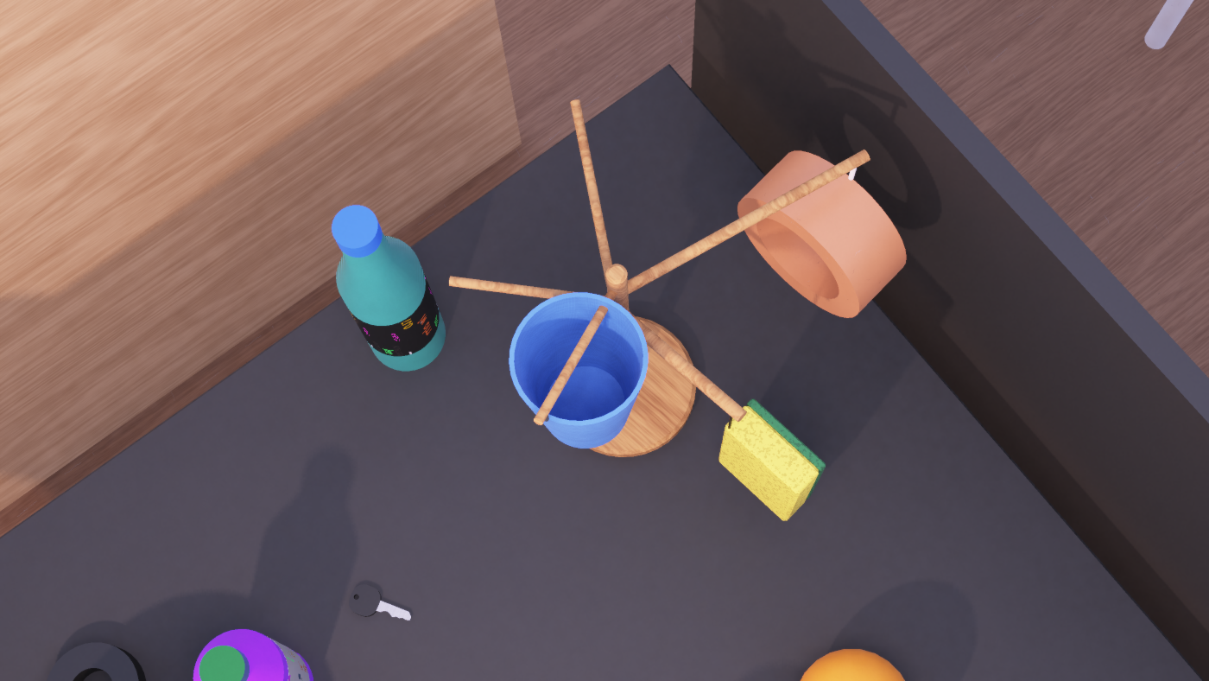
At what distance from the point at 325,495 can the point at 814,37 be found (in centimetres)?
49.9

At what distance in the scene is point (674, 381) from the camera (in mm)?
1212

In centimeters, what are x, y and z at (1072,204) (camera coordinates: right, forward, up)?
(60.0, 203.2, 17.4)

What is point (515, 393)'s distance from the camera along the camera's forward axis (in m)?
1.228

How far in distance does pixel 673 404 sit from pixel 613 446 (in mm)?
56

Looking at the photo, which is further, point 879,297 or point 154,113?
point 154,113

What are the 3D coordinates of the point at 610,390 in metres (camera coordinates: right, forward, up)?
(0.004, 1.071, -0.034)

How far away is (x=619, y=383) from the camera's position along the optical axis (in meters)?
1.070

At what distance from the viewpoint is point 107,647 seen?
1160 mm

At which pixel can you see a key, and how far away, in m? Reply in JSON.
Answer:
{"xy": [373, 603], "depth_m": 1.179}

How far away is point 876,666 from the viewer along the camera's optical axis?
1.093m

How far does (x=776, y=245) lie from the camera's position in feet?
3.700

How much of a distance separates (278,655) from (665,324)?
38.9cm

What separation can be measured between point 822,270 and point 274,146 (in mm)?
756

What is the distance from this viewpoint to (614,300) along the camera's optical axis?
1.006 m

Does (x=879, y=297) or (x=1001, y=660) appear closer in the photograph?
(x=1001, y=660)

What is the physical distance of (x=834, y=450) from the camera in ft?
3.960

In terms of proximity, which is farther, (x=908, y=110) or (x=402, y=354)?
(x=402, y=354)
